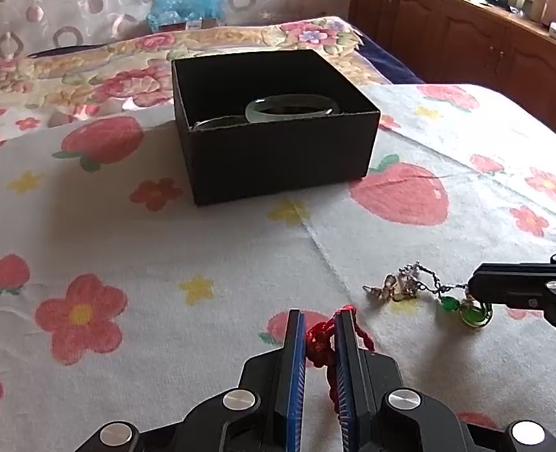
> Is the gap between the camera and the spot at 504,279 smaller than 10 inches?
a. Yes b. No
a.
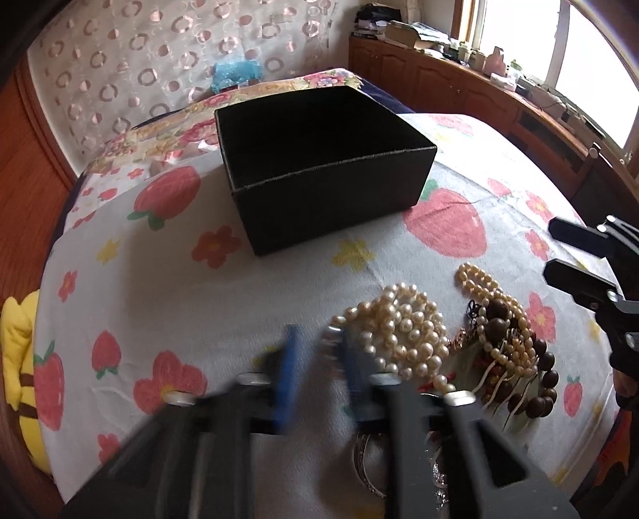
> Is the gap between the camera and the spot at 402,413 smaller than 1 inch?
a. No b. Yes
a.
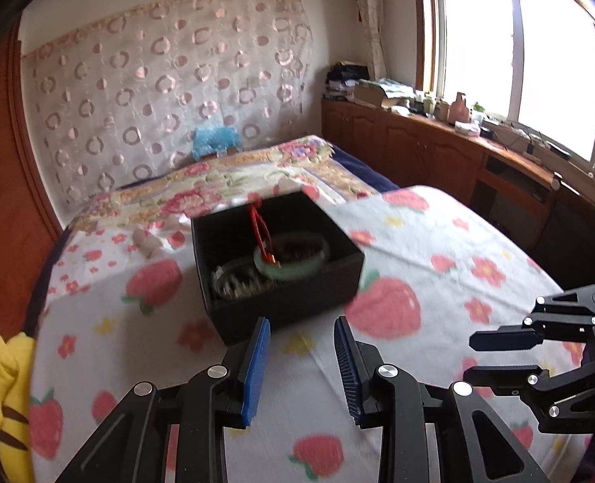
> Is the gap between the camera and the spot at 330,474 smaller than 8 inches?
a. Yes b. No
a.
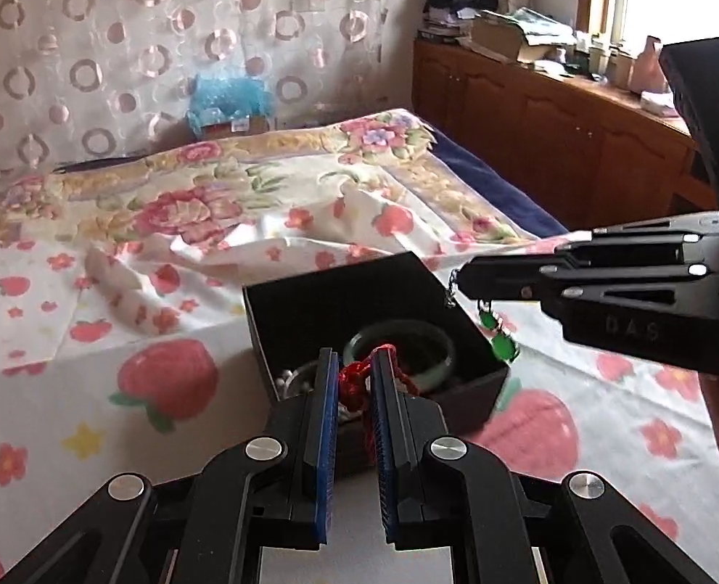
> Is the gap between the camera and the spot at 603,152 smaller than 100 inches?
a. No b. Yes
b.
